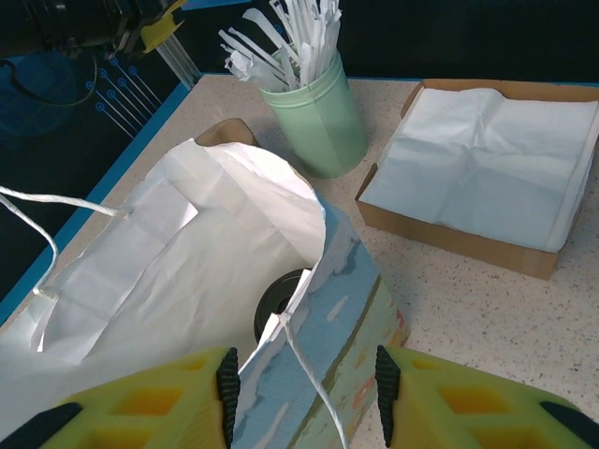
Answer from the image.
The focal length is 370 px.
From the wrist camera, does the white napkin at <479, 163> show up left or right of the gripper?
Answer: Easy: right.
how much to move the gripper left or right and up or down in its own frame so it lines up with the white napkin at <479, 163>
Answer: Move 19.5 cm to the right and 4.2 cm down.
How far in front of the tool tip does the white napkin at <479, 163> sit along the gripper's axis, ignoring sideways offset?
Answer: That'd be 32.7 cm.
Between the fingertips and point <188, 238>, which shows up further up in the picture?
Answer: Point <188, 238> is further up in the picture.
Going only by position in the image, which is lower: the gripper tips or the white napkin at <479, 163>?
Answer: In the image, the gripper tips appear lower than the white napkin at <479, 163>.
